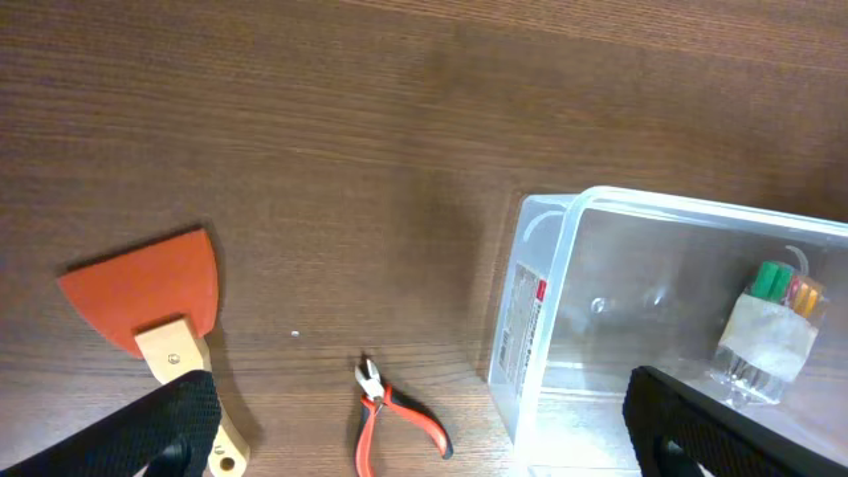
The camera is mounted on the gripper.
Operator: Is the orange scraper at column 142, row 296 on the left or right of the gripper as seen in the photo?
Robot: Left, as far as I can tell.
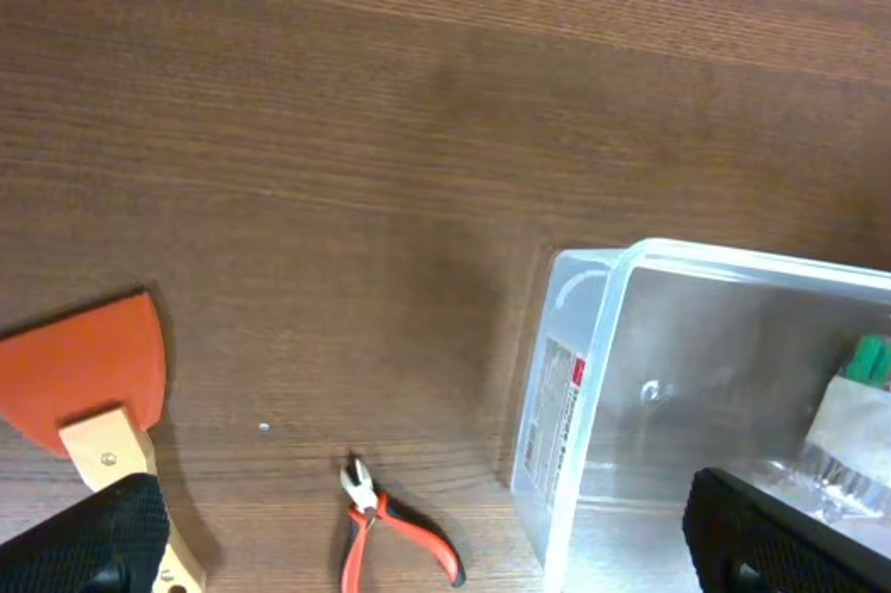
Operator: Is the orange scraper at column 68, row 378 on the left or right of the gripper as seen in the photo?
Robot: Left, as far as I can tell.
